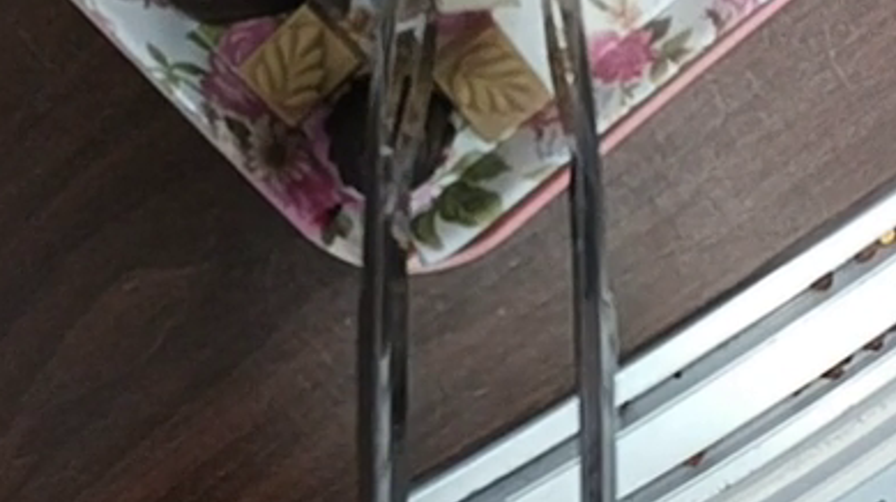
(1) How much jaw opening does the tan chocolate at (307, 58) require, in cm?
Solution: 2.1 cm
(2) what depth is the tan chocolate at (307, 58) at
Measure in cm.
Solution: 15.3 cm
